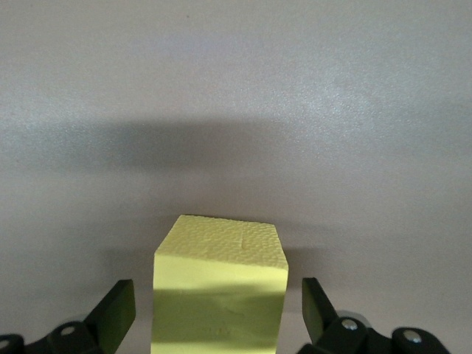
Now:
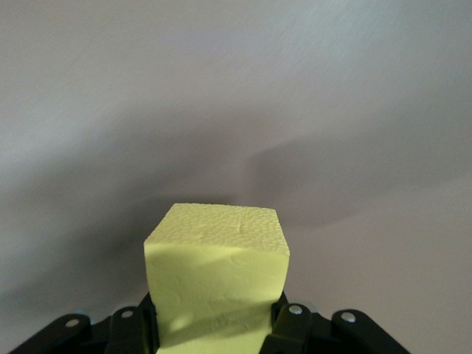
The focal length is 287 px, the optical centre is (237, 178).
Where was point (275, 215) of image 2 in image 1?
moved
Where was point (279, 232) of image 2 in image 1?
moved
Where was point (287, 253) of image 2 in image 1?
moved
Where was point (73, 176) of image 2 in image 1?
out of view
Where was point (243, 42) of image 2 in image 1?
[14, 183]
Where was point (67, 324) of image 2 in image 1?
on the gripper
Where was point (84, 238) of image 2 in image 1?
out of view
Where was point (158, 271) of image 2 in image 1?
moved
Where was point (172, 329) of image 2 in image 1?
moved
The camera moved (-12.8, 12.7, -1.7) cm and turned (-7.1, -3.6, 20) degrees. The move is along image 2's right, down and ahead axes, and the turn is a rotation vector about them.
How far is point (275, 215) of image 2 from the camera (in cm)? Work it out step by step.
Match in image 1: it moved, so can't triangulate
Depth ≈ 15.5 cm
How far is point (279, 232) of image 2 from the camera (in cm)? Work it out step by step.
Match in image 1: it moved, so can't triangulate
Depth ≈ 13.1 cm
